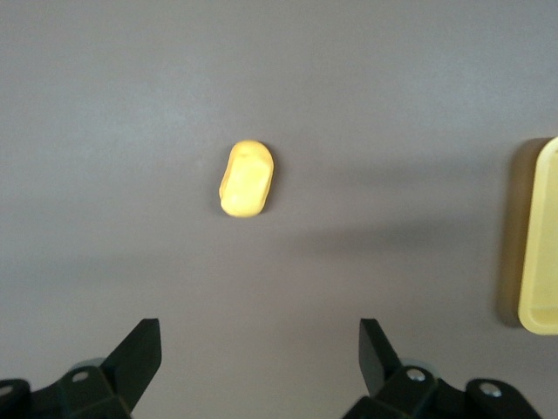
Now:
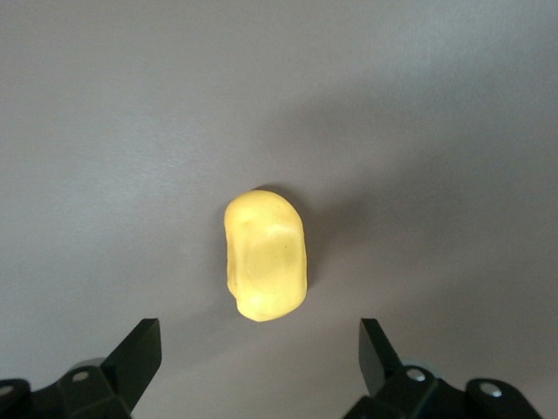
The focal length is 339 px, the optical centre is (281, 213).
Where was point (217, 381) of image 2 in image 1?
[194, 253]
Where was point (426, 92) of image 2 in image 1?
[374, 120]
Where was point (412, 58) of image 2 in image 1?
[372, 98]
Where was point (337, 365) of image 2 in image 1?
[271, 266]
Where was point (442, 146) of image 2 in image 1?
[373, 154]
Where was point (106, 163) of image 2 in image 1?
[176, 95]
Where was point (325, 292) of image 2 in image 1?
[279, 218]
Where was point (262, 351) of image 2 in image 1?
[229, 242]
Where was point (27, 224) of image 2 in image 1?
[113, 114]
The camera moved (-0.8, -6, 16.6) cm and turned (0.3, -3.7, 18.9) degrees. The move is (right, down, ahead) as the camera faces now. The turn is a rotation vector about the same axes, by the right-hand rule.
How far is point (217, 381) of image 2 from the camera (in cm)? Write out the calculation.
Same point in image 1: (194, 253)
Lens distortion: small
Without the rotation = (194, 253) rotated by (-0.3, 3.7, -18.9) degrees = (234, 276)
Parallax in y = 276 - 381 = -105 px
Pixels from centre = 276 - 213 = 63 px
Depth = (focal length * move down - pixels from centre * move ahead) / parallax = (339 * (-6) - 63 * 16.6) / (-105) = (-2034 - 1045.8) / (-105) = -3079.8 / (-105) = 29.3 cm
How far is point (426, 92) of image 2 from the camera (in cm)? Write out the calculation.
Same point in image 1: (374, 120)
Lens distortion: small
Without the rotation = (374, 120) rotated by (-0.3, 3.7, -18.9) degrees = (362, 91)
Parallax in x = 362 - 426 = -64 px
Pixels from centre = 362 - 281 = 81 px
Depth = (focal length * move right - pixels from centre * move ahead) / parallax = (339 * (-0.8) - 81 * 16.6) / (-64) = (-271.2 - 1344.6) / (-64) = -1615.8 / (-64) = 25.2 cm
